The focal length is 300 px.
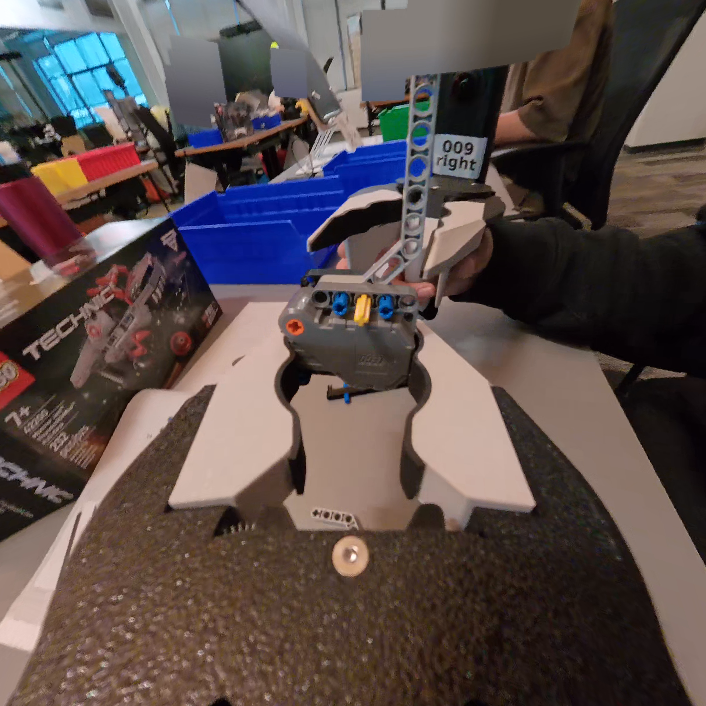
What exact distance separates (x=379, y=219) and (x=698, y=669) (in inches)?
11.32

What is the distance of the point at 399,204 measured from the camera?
20.9 centimetres

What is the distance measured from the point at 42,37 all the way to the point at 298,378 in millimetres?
8241

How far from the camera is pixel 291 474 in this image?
71 millimetres

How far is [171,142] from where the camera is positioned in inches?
127.41

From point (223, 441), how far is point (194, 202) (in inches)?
25.33

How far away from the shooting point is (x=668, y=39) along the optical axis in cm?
67.4

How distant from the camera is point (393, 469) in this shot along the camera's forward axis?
0.231 metres

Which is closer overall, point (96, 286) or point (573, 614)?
point (573, 614)

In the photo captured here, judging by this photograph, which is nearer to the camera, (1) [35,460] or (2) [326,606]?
(2) [326,606]

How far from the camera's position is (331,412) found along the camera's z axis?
0.280 meters

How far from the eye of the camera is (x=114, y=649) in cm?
4.0

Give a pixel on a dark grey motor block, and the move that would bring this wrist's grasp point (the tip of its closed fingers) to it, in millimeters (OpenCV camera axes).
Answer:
(351, 340), offset (0, 10, -45)

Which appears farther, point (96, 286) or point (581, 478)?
point (96, 286)

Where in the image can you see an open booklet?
(244, 343)

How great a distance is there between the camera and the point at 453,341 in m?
0.323

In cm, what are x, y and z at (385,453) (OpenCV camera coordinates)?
(2.6, 8.2, 24.1)

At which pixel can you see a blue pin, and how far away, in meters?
(348, 400), 0.282 meters

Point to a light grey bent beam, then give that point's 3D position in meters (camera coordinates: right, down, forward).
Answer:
(416,183), at (0.020, -0.055, 0.096)

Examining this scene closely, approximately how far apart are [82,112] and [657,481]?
25.558 ft

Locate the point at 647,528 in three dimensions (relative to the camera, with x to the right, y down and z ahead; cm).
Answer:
(17.8, 10.6, 17.9)
